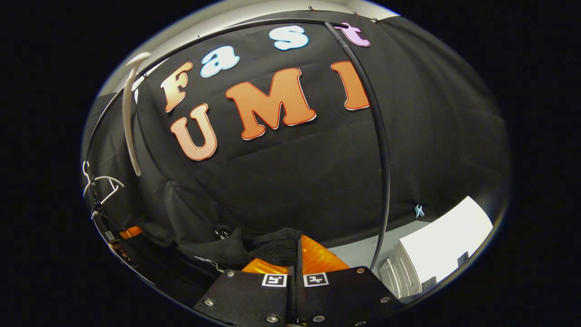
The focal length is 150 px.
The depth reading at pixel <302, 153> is 74.8 cm.
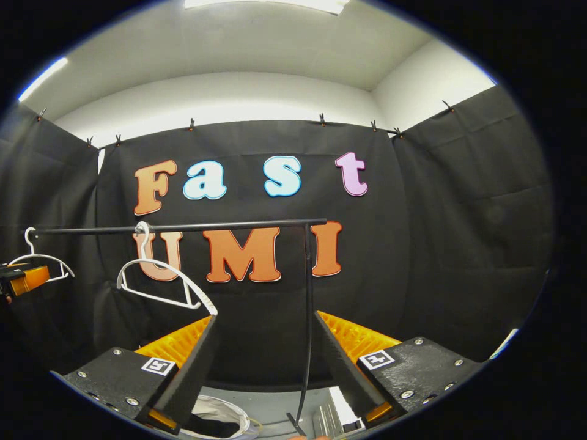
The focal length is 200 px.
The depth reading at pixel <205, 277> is 91.5 cm.
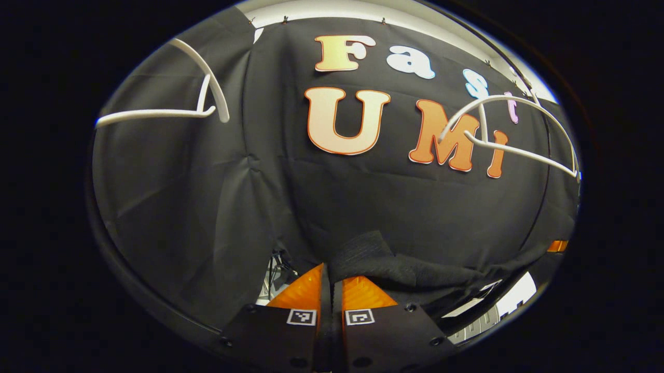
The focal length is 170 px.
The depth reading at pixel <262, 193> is 77.7 cm.
